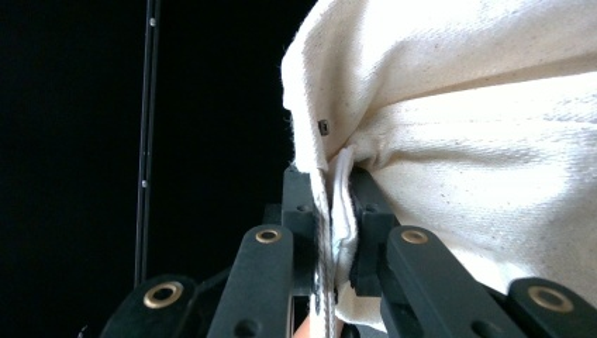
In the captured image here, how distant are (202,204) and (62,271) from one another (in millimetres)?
494

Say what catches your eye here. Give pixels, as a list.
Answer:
- cream fabric (478,141)

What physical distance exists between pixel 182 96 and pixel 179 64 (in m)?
0.10

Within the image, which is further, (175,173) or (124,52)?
(175,173)

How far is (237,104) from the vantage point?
1.11 metres

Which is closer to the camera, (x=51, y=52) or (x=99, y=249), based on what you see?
(x=51, y=52)

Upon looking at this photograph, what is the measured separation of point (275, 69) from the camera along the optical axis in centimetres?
112.8

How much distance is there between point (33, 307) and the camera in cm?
100.9

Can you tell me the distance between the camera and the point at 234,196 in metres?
1.19

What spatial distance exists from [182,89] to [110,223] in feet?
1.70

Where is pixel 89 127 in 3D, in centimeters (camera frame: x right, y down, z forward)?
(-65.4, -12.9, 95.3)

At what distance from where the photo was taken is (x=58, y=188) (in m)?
0.95

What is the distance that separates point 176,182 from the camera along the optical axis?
109.4 centimetres

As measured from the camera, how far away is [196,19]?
99.5 cm

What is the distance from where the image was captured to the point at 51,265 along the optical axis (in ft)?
3.28

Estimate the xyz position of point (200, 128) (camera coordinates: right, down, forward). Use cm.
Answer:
(-34.5, -14.1, 108.4)

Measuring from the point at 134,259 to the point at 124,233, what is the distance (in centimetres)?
11.1
